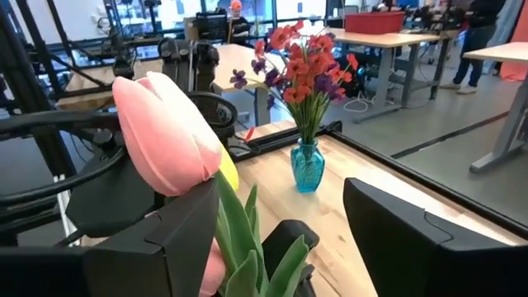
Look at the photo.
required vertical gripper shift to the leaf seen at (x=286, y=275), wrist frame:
8.9 cm down
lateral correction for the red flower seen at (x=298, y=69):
right
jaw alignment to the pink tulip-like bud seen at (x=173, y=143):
4.8 cm left, then 1.6 cm up
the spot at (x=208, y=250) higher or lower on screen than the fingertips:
lower
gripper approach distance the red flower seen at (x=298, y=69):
36.2 cm
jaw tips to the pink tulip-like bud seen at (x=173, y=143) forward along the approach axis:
1.1 cm
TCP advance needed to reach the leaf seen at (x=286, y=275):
4.1 cm
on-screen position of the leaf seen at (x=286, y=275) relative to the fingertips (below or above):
below
